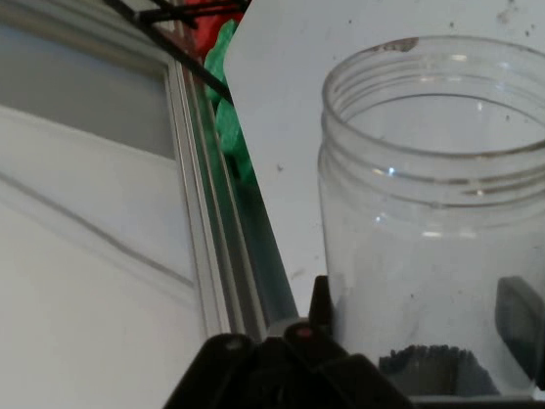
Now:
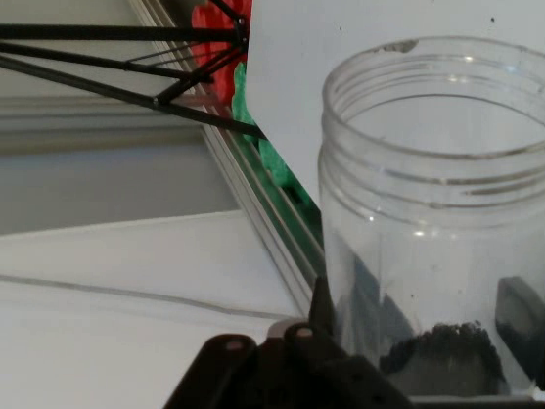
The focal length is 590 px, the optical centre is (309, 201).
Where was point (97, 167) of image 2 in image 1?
[44, 59]
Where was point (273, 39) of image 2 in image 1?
[278, 9]
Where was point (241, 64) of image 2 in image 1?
[232, 21]
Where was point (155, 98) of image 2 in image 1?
[137, 13]
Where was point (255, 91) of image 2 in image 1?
[239, 51]
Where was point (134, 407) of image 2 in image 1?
out of view
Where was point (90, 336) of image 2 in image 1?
out of view
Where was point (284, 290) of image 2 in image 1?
[187, 252]
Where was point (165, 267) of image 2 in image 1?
[77, 184]
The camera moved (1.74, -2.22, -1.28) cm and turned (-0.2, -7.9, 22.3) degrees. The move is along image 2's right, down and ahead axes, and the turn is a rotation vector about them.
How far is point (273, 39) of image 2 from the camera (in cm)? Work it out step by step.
Same point in image 1: (278, 9)
Lens distortion: small
Without the rotation = (278, 9) rotated by (0.2, 7.9, -22.3) degrees = (287, 18)
Disparity in y = 18 − 39 = -21 px
Pixels from centre = 18 − 201 = -183 px
Depth = (focal length × move down − pixels from centre × move ahead) ÷ disparity = (590 × (-2.22) − (-183) × (-1.28)) ÷ (-21) = (-1309.8 − 234.24) ÷ (-21) = -1544.04 ÷ (-21) = 73.5 cm
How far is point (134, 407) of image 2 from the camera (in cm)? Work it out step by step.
Same point in image 1: out of view, so can't triangulate
Depth ≈ 65.6 cm
